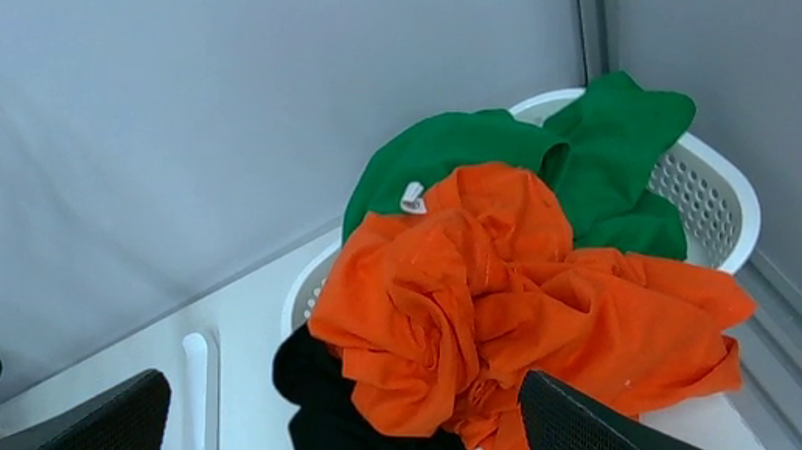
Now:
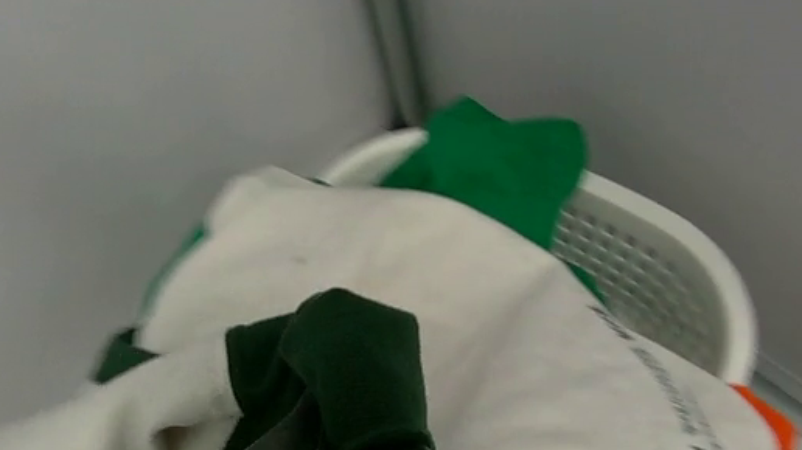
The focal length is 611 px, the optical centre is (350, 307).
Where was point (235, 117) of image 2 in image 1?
[462, 61]
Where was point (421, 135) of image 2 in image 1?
[582, 91]
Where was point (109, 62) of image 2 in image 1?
[393, 14]
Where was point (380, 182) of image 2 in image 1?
[545, 119]
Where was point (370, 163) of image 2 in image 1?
[542, 106]
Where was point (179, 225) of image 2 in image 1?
[408, 128]
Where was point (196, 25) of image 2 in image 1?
out of view
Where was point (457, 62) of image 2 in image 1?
[632, 45]
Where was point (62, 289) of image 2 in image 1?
[329, 152]
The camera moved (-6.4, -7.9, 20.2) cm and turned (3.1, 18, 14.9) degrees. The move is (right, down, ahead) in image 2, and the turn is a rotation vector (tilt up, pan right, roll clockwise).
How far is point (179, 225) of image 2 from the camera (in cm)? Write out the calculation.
Same point in image 1: (408, 128)
Lens distortion: small
Corrected for the turn = (408, 128) rotated by (-3.1, -18, -14.9) degrees = (171, 175)
Disparity in y = 175 − 225 = -50 px
Pixels from centre = 175 − 307 = -132 px
Depth = (focal length × move down − pixels from centre × move ahead) ÷ disparity = (611 × (-7.9) − (-132) × 20.2) ÷ (-50) = (-4826.9 − (-2666.4)) ÷ (-50) = -2160.5 ÷ (-50) = 43.2 cm
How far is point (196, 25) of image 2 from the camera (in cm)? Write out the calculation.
Same point in image 1: out of view, so can't triangulate
Depth ≈ 33.9 cm
